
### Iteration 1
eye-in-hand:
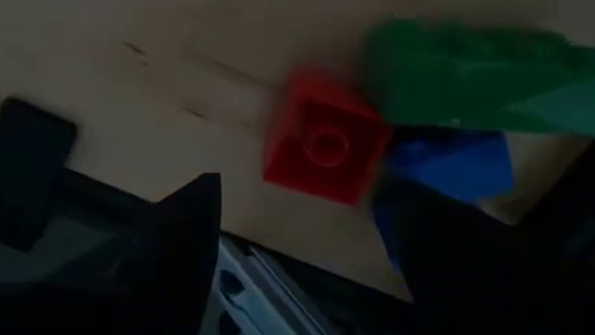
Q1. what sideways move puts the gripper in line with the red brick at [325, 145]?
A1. Right by 7 millimetres


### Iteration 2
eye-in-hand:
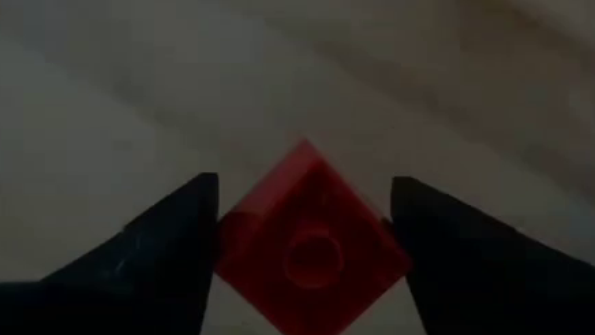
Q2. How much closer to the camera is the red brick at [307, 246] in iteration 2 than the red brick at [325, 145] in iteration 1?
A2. 48 millimetres


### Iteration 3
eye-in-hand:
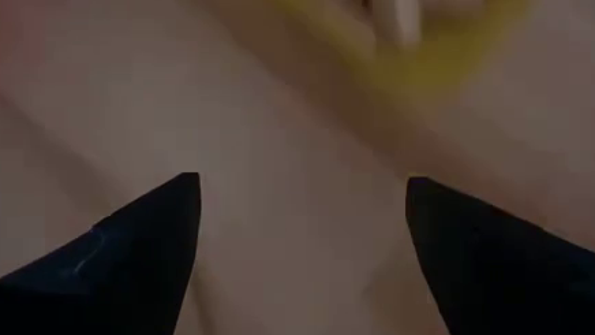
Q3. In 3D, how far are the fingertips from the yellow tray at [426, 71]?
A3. About 169 millimetres


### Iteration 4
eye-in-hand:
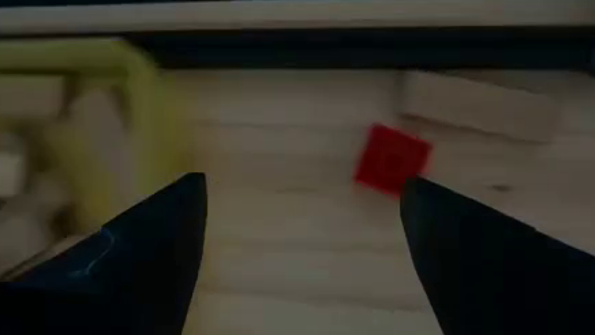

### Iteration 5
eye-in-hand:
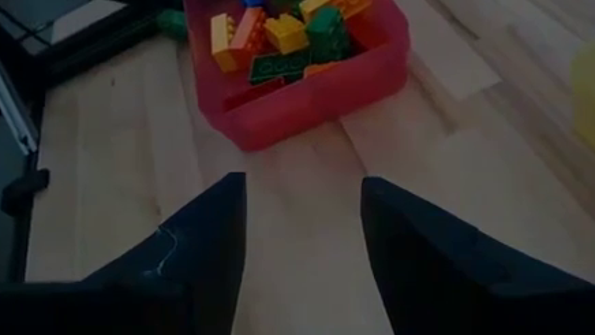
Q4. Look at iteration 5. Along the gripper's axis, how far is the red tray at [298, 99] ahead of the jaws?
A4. About 259 millimetres

